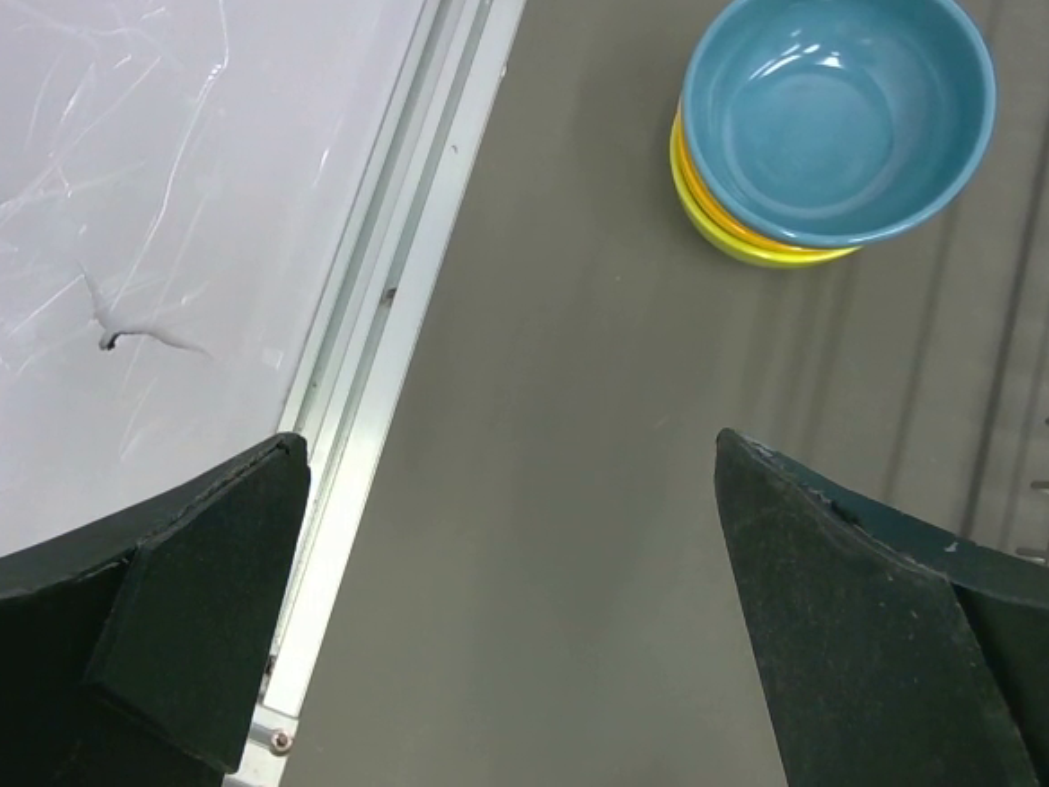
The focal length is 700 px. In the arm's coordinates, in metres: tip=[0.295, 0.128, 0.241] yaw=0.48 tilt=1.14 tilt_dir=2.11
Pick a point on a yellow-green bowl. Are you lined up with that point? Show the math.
Yellow-green bowl: pixel (731, 247)
Where the gripper would land if it went straight down: (566, 505)
Error right in the image ≈ 0.082 m
Error up in the image ≈ 0.112 m
Image right, in the arm's axes = (cos(yaw), sin(yaw)) = (cos(0.48), sin(0.48)) = (0.887, 0.462)
Image up, in the arm's axes = (-sin(yaw), cos(yaw)) = (-0.462, 0.887)
Move = error right × image right + error up × image up = 0.082 × (0.887, 0.462) + 0.112 × (-0.462, 0.887) = (0.021, 0.137) m
Target = tip + move = (0.295, 0.128) + (0.021, 0.137) = (0.316, 0.265) m
Distance to move = √(0.021² + 0.137²) = 0.139 m
Lined up (within 0.02 m)? 0.139 ≥ 0.02, so no
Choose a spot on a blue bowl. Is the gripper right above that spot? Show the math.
Blue bowl: pixel (839, 96)
Where the gripper would land if it went straight down: (566, 505)
Error right in the image ≈ 0.129 m
Error up in the image ≈ 0.171 m
Image right, in the arm's axes = (cos(yaw), sin(yaw)) = (cos(0.48), sin(0.48)) = (0.887, 0.462)
Image up, in the arm's axes = (-sin(yaw), cos(yaw)) = (-0.462, 0.887)
Move = error right × image right + error up × image up = 0.129 × (0.887, 0.462) + 0.171 × (-0.462, 0.887) = (0.035, 0.211) m
Target = tip + move = (0.295, 0.128) + (0.035, 0.211) = (0.330, 0.339) m
Distance to move = √(0.035² + 0.211²) = 0.214 m
Lined up (within 0.02 m)? 0.214 ≥ 0.02, so no
